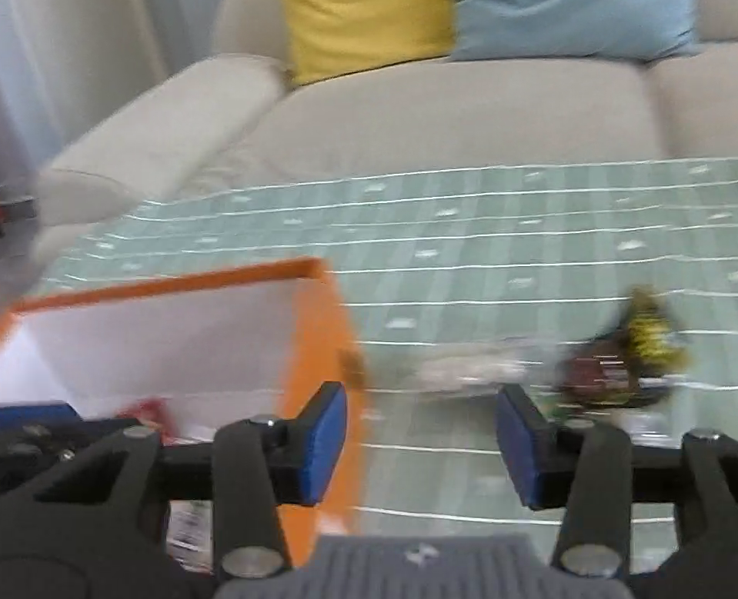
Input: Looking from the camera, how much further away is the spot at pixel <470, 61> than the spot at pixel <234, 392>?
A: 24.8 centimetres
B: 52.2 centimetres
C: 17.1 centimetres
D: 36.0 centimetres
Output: B: 52.2 centimetres
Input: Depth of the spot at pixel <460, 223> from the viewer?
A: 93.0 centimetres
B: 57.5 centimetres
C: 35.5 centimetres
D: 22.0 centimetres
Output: B: 57.5 centimetres
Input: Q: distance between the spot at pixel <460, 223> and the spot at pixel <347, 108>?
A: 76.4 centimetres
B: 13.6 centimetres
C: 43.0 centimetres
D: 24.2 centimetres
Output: C: 43.0 centimetres
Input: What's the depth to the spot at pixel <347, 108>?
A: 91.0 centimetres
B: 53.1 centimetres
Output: A: 91.0 centimetres
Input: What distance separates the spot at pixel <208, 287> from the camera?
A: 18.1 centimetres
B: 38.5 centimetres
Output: B: 38.5 centimetres
